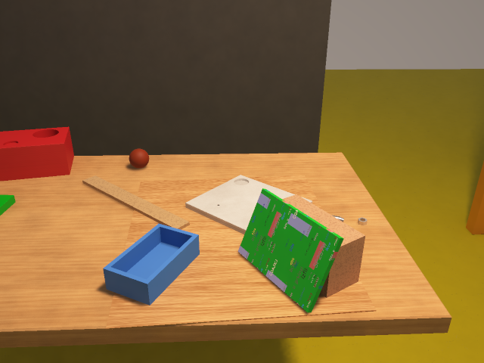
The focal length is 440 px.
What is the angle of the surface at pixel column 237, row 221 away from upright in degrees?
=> ~89 deg
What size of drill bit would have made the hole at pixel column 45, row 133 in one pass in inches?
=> ~2 in
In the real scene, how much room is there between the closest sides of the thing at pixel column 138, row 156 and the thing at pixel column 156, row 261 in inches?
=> ~10 in
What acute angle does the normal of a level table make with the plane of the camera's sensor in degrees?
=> ~26 deg
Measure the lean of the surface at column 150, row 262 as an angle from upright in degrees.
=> ~90 deg
